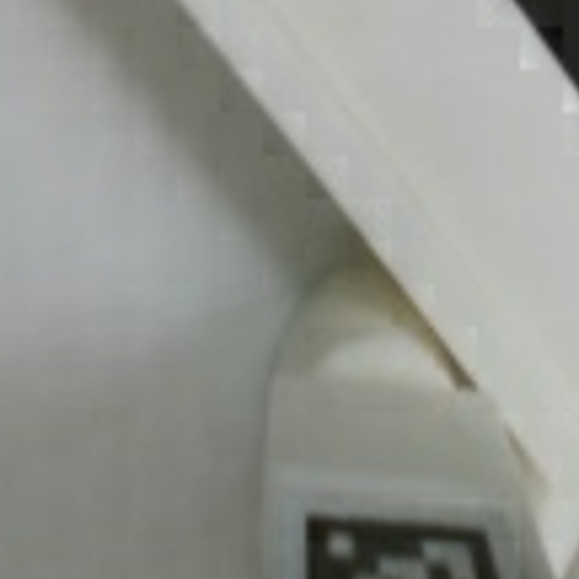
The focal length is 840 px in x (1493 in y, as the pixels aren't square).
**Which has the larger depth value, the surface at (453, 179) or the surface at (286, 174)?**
The surface at (286, 174), it's more distant.

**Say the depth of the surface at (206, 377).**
The camera is 148 millimetres from the surface at (206, 377).

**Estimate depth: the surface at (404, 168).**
It's about 115 millimetres away.

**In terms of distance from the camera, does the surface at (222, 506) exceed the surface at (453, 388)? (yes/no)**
Yes.

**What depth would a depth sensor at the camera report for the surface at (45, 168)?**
Roughly 143 millimetres.

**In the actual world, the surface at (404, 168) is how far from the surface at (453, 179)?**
About 7 millimetres apart.

